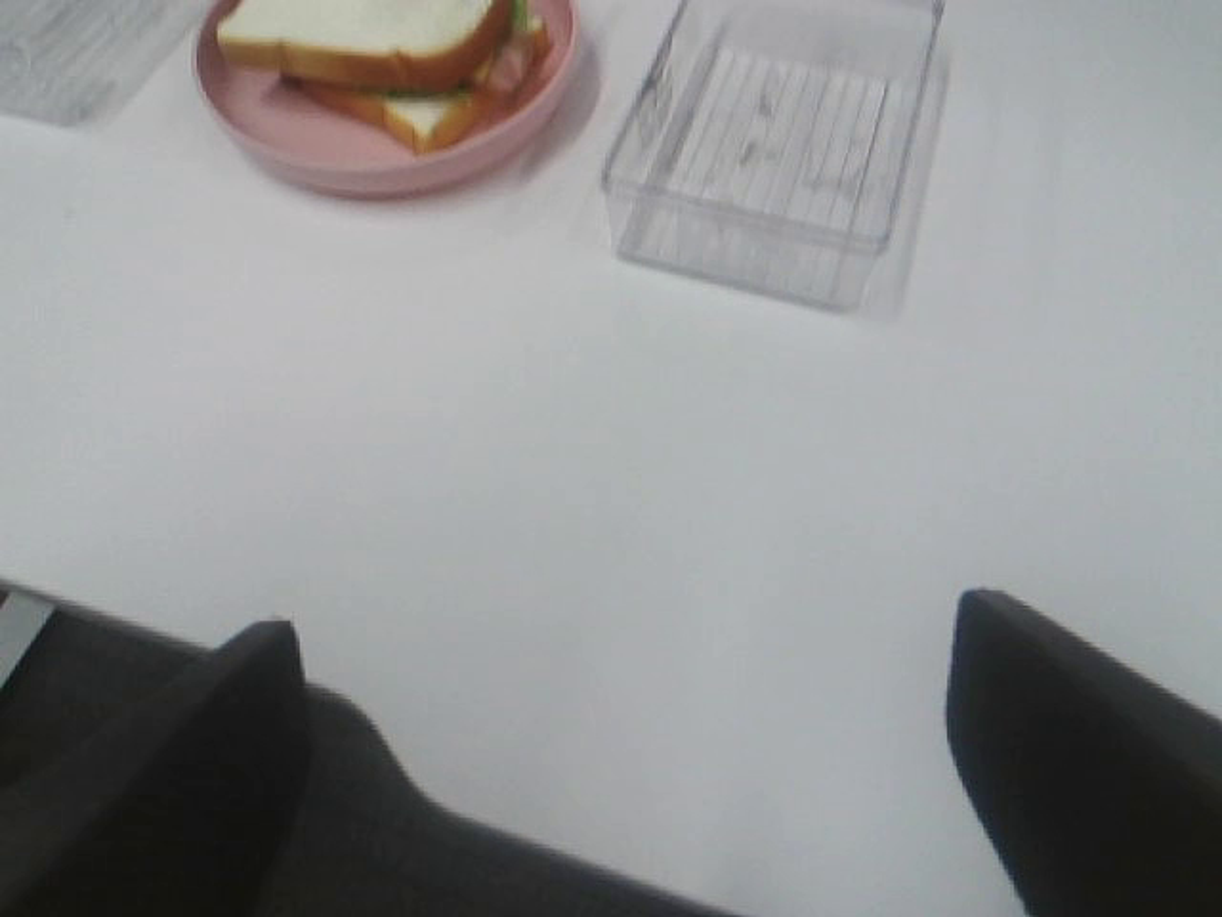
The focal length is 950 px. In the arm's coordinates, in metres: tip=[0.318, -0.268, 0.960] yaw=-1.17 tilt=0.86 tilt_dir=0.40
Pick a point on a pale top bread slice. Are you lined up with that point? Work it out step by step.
Pale top bread slice: at (422, 46)
Going straight down, the gripper lands at: (595, 844)
Error right in the picture ≈ -0.085 m
Error up in the picture ≈ 0.356 m
Picture right, in the arm's axes = (cos(yaw), sin(yaw)) = (cos(-1.17), sin(-1.17)) = (0.390, -0.921)
Picture up, in the arm's axes = (-sin(yaw), cos(yaw)) = (0.921, 0.390)
Move = error right × picture right + error up × picture up = -0.085 × (0.390, -0.921) + 0.356 × (0.921, 0.390) = (0.295, 0.217) m
Target = tip + move = (0.318, -0.268) + (0.295, 0.217) = (0.613, -0.051) m
Length of the move = √(0.295² + 0.217²) = 0.366 m
Lined up (within 0.02 m)? 0.366 ≥ 0.02, so no
